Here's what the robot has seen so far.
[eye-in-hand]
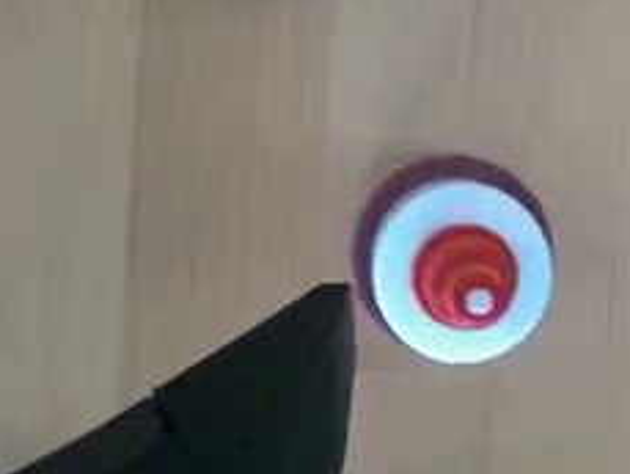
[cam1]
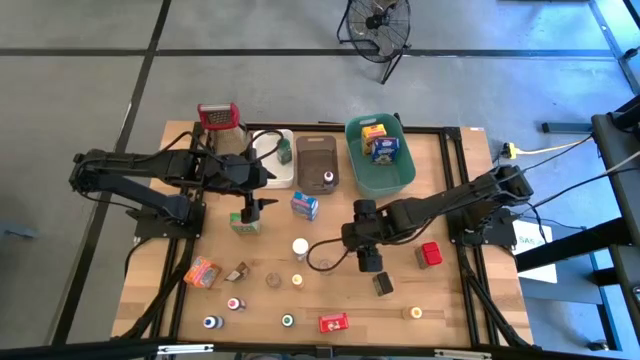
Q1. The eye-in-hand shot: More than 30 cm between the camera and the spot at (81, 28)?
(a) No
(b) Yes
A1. (a) No

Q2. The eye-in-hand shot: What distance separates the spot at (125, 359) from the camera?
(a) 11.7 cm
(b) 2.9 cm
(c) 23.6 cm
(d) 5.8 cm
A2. (c) 23.6 cm

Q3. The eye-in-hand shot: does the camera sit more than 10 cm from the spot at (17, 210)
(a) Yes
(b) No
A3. (a) Yes

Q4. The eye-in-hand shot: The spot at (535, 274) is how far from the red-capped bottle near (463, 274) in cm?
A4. 1.1 cm

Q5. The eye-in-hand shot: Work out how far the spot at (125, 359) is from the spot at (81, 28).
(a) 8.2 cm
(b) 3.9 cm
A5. (a) 8.2 cm

